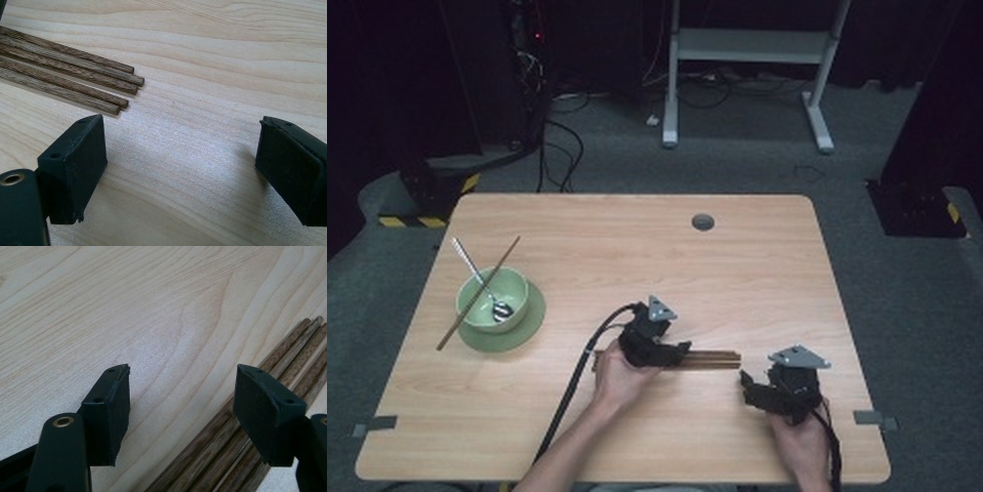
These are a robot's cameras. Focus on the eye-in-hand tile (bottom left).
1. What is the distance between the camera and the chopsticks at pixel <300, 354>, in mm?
Somewhere near 132 mm.
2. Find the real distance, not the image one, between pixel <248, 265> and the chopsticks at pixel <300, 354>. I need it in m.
That's roughly 0.082 m.
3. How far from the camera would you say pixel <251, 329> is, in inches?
About 5.6 in.
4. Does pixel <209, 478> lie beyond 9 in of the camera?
no
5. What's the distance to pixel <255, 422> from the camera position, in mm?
The camera is 78 mm from pixel <255, 422>.
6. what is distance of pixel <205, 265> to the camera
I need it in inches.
Somewhere near 6.5 in.
